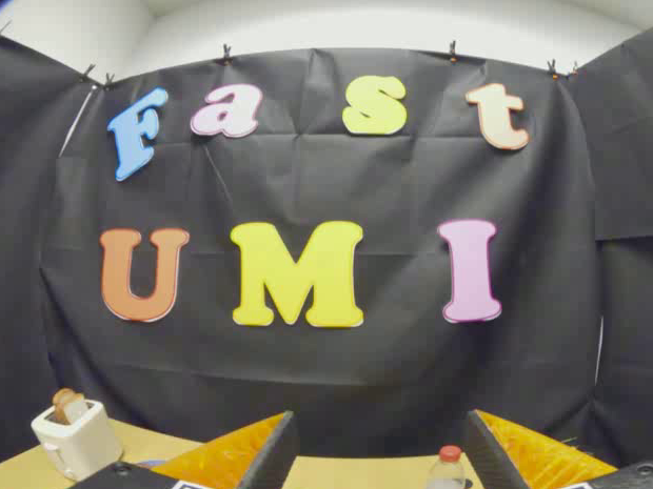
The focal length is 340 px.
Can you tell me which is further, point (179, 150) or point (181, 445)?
point (179, 150)

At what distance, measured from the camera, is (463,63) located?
36.51 inches

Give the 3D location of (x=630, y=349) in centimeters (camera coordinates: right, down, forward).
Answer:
(77.5, 31.1, 57.2)

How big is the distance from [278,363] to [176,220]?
511 millimetres

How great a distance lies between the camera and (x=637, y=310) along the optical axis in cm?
57.3

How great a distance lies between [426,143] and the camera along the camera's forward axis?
2.838 feet

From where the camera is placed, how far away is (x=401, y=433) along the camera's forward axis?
730 millimetres

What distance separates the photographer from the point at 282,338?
798 mm

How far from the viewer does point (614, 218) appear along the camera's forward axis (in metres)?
0.682

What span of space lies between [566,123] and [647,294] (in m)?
0.661

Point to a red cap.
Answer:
(450, 452)

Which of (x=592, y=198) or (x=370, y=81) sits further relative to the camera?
(x=370, y=81)

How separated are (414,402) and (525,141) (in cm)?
89.9

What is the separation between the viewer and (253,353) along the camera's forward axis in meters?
0.795

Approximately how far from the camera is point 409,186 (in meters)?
0.847

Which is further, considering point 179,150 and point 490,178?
point 179,150

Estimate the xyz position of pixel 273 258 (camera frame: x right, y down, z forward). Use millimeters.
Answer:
(-133, 37, 835)

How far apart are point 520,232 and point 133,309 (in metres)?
1.093
